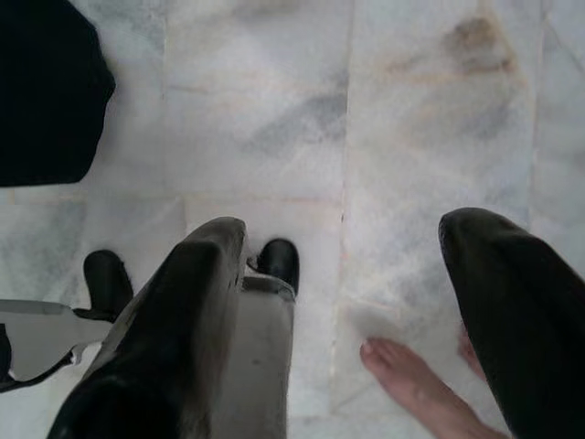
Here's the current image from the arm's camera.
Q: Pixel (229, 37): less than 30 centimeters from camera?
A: no
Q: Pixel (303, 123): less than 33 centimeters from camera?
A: no
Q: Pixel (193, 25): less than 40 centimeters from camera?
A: no
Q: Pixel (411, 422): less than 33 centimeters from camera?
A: no
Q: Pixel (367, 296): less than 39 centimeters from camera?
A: no
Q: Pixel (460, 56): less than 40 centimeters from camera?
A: no
